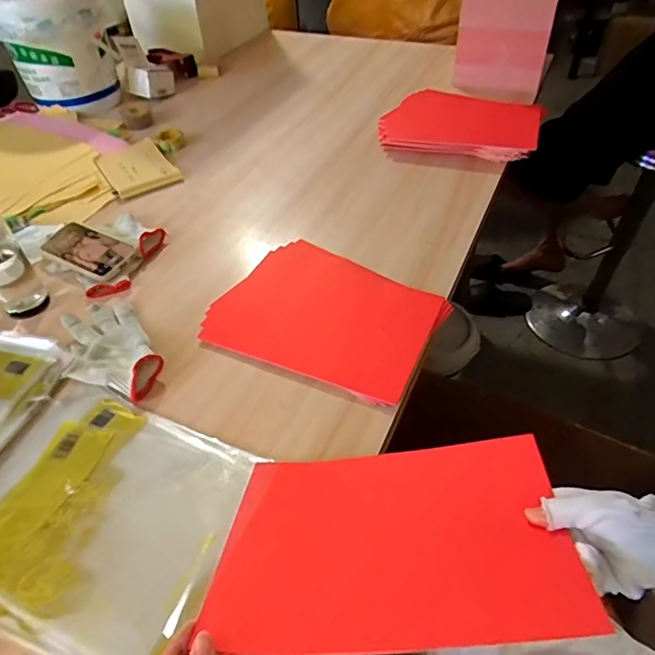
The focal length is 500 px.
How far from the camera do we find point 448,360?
1.40 m

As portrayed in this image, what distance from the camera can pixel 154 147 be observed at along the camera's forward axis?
1.08 metres

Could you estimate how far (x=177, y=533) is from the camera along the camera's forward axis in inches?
20.34

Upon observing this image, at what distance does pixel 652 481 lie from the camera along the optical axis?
0.87 metres

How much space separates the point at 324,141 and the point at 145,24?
83.4cm

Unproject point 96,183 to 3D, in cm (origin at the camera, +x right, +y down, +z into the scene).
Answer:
(-46.6, -29.0, 100.6)

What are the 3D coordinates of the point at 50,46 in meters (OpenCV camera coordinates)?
(-0.621, -0.630, 1.118)

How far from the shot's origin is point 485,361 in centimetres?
166.3

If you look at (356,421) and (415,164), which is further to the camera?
(415,164)

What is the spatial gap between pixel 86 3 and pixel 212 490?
115.9 cm

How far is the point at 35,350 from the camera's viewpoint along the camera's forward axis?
0.68 meters

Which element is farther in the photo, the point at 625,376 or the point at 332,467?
the point at 625,376

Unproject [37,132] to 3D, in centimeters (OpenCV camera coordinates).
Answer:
(-64.3, -43.3, 110.7)

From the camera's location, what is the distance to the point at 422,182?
97.0cm

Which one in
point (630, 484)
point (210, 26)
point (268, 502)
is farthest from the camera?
point (210, 26)

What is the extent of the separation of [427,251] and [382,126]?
0.40 m

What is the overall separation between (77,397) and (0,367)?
0.454 feet

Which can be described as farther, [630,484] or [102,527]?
[630,484]

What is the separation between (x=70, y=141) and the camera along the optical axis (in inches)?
42.88

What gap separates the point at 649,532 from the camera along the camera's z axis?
1.247ft

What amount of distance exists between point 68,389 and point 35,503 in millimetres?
155

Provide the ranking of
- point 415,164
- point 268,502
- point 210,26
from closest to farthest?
1. point 268,502
2. point 415,164
3. point 210,26

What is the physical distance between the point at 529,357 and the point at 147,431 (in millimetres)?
1357
